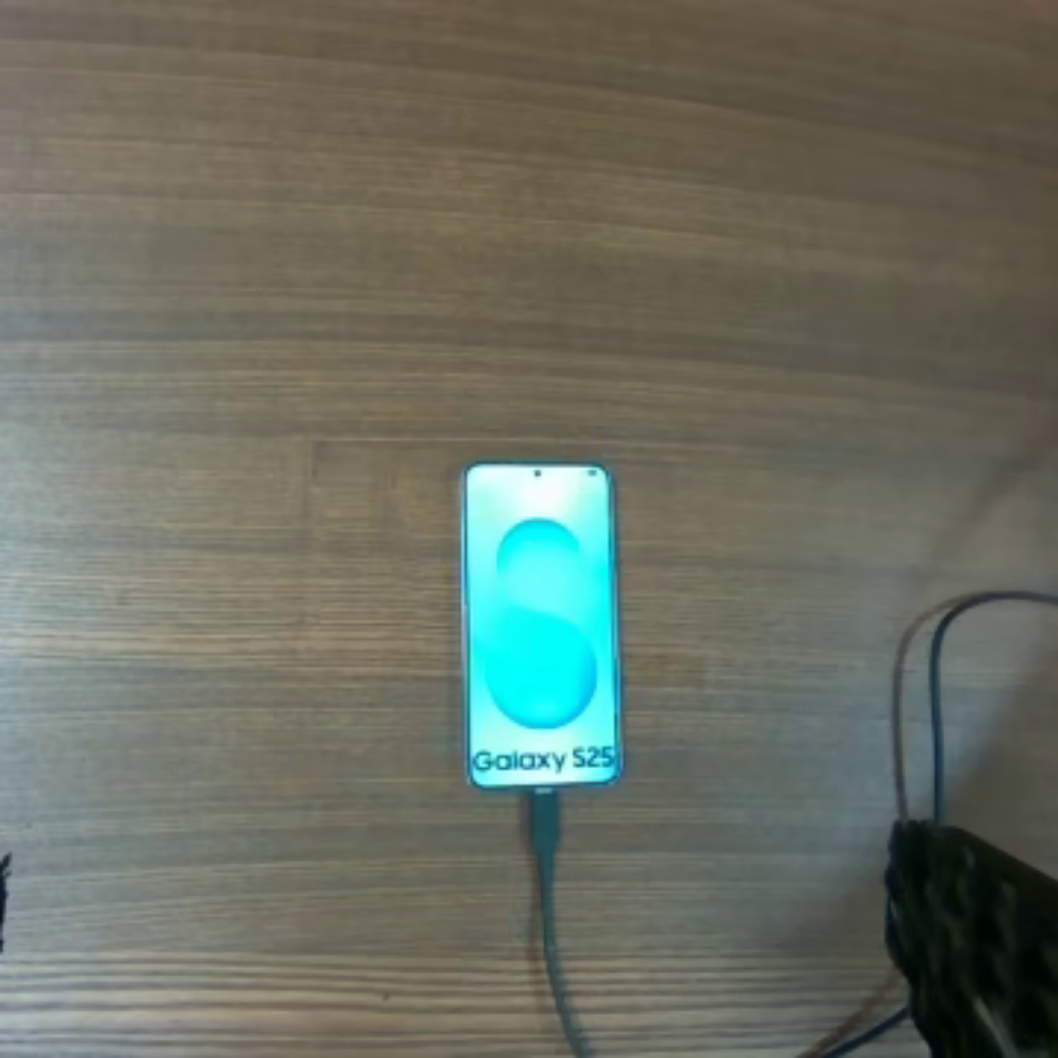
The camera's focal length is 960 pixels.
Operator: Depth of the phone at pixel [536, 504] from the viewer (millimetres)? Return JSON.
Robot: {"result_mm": 437}
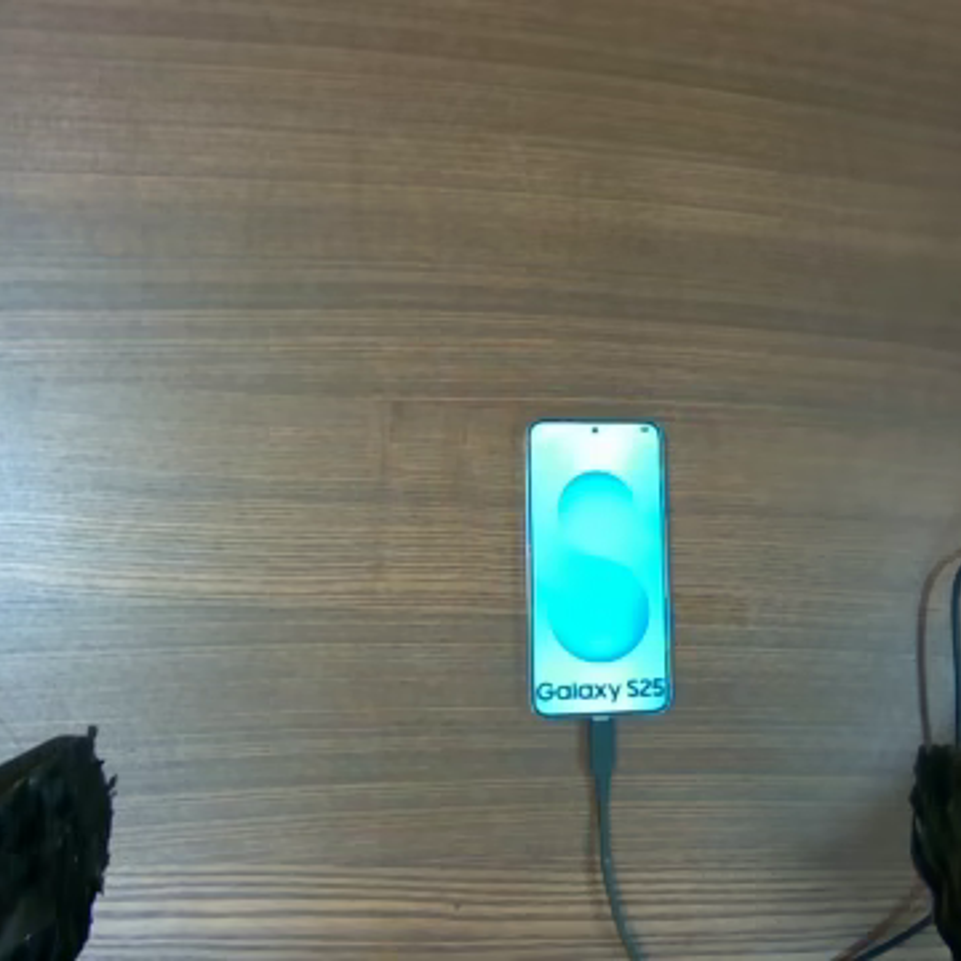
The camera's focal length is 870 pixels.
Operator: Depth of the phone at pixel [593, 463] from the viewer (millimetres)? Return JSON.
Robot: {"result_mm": 436}
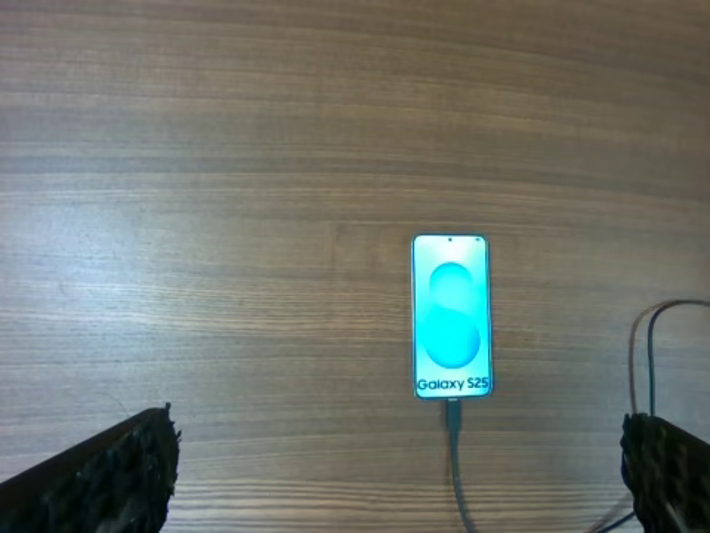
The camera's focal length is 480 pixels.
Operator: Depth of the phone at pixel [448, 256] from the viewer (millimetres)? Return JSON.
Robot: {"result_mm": 437}
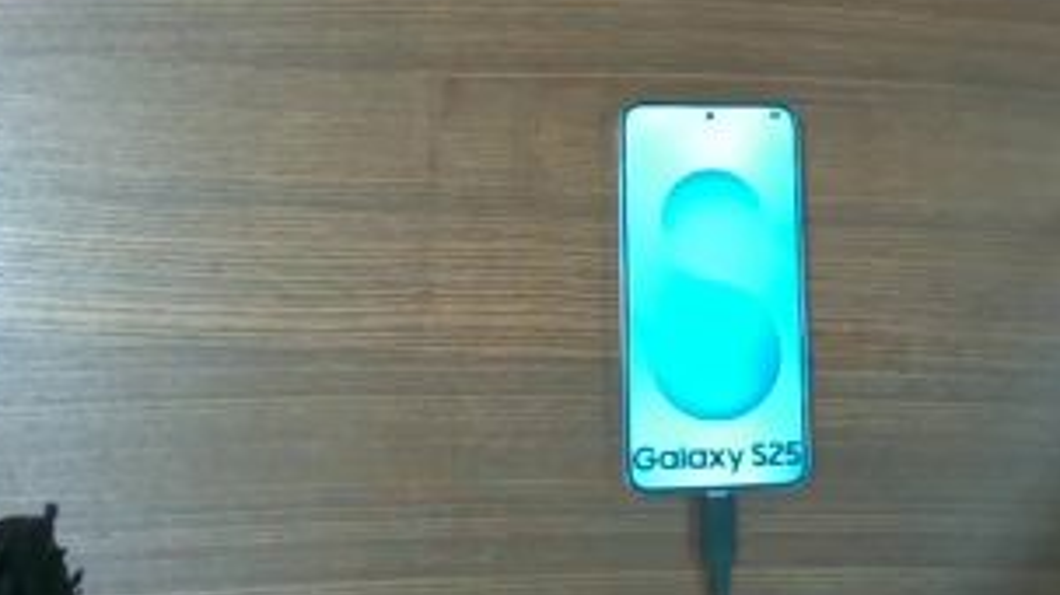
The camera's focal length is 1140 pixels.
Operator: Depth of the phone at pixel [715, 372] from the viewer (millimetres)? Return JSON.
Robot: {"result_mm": 427}
